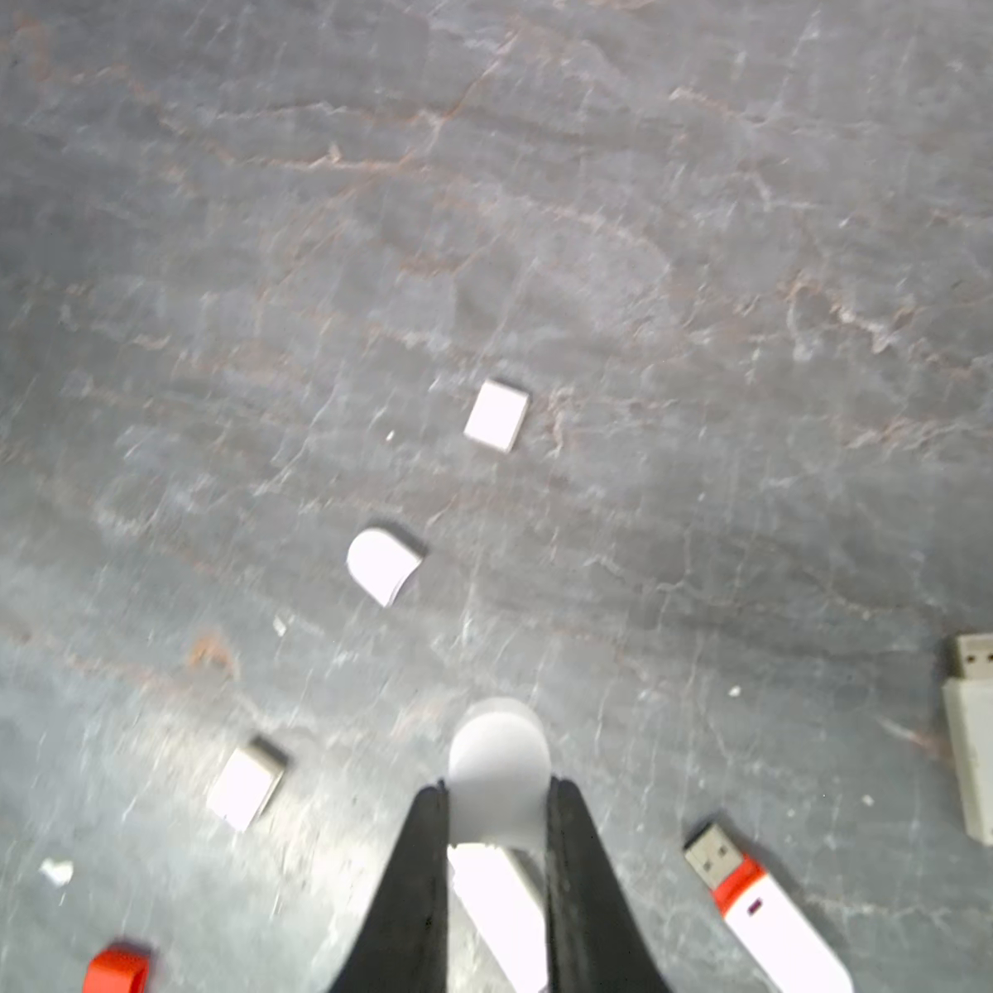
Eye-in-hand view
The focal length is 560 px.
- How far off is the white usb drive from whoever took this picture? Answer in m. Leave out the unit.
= 0.090
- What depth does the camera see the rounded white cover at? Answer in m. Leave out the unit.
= 0.183
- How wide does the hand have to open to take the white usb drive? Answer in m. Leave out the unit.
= 0.017
